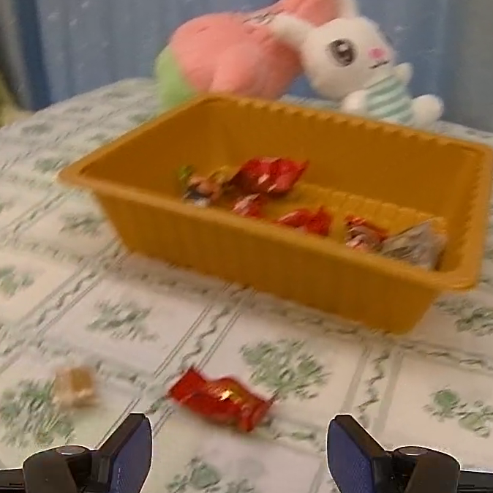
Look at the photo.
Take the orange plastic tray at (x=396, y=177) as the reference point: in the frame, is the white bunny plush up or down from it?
up

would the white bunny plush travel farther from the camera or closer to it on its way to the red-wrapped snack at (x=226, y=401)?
closer

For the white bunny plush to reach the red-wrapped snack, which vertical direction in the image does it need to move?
down

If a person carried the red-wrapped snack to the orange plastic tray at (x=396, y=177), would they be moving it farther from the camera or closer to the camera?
farther

